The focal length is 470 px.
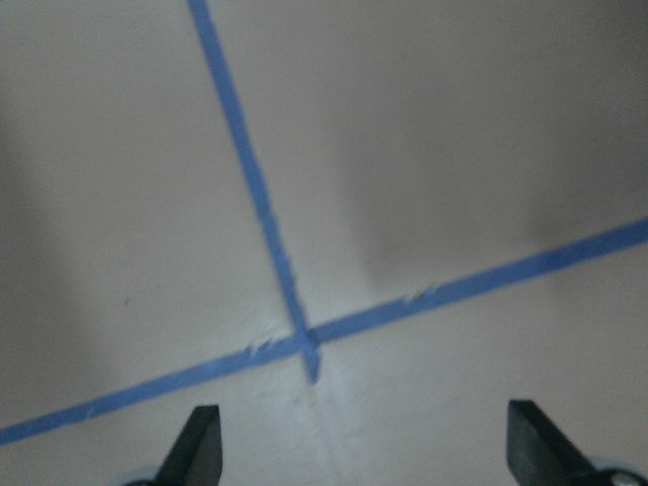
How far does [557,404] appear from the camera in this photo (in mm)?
221

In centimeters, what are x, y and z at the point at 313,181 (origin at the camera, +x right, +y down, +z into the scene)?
(-0.6, -3.1, 23.7)

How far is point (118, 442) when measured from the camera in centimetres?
27.4

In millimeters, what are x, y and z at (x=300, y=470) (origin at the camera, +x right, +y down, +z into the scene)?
(-14, 121, 251)

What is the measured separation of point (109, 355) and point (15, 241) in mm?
90

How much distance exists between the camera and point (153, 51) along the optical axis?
0.25 meters

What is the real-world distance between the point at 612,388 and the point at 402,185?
13.4 cm

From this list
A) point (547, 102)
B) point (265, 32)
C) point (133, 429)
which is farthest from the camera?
point (133, 429)

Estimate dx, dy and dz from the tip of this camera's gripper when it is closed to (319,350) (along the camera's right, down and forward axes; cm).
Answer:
(-1.5, -0.2, 8.3)

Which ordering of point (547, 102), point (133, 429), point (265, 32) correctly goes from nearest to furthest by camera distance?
point (547, 102) → point (265, 32) → point (133, 429)

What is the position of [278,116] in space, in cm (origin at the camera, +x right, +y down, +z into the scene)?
(-2.4, -6.4, 23.8)

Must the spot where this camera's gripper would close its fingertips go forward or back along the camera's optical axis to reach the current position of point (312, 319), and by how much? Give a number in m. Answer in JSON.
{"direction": "forward", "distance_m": 0.083}

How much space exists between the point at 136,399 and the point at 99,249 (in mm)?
88

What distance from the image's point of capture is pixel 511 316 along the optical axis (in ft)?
0.73

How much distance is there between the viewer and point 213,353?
25.7 centimetres

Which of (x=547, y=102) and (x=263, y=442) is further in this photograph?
(x=263, y=442)

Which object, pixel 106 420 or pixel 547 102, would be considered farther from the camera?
pixel 106 420

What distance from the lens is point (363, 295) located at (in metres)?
0.24

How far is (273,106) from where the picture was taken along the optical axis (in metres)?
0.24

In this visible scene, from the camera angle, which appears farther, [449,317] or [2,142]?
[2,142]

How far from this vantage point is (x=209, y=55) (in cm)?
24.3

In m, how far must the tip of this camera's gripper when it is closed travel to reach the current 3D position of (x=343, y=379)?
0.08

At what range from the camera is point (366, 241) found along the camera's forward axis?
0.23 m

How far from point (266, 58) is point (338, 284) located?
0.12 m

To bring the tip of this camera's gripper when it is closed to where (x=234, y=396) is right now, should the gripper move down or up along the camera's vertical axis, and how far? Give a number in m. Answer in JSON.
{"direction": "down", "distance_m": 0.026}

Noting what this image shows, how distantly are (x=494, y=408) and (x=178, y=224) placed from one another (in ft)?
0.61

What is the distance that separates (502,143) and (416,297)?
8.2cm
